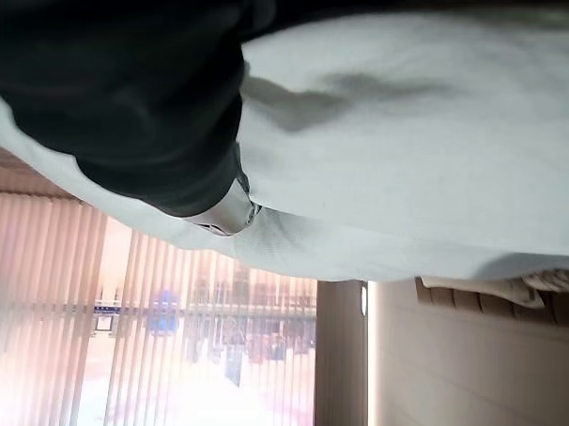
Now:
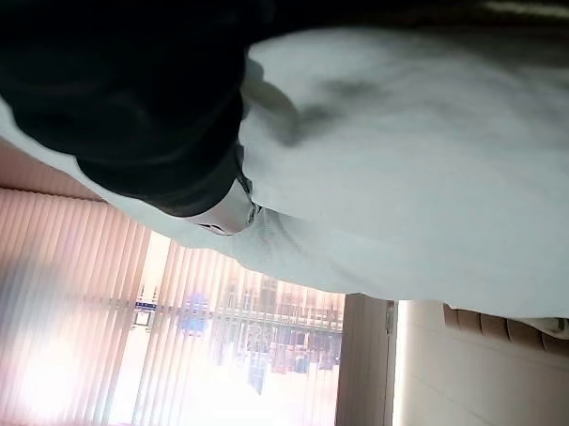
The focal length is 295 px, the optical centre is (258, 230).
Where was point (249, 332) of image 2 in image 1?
[223, 326]
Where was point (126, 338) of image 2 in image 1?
[87, 346]
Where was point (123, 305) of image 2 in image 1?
[80, 310]
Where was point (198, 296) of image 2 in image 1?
[166, 294]
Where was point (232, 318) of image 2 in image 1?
[205, 314]
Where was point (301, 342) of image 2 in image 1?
[277, 331]
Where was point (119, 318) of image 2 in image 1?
[77, 325]
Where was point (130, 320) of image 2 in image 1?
[89, 326]
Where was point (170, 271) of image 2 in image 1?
[133, 270]
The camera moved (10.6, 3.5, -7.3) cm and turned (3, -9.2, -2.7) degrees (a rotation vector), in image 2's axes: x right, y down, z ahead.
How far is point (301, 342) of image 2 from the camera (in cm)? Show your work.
Match in image 1: (277, 331)
Lens distortion: small
With the camera's turn undone = (277, 331) rotated by (-3, 9.2, 2.7) degrees = (321, 353)
Parallax in x = 321 - 301 = 20 px
Pixels from centre = 321 - 258 = 63 px
Depth = (focal length * move right - pixels from centre * move ahead) / parallax = (295 * 10.6 - 63 * (-7.3)) / 20 = (3127 - (-459.9)) / 20 = 3586.9 / 20 = 179.3 cm
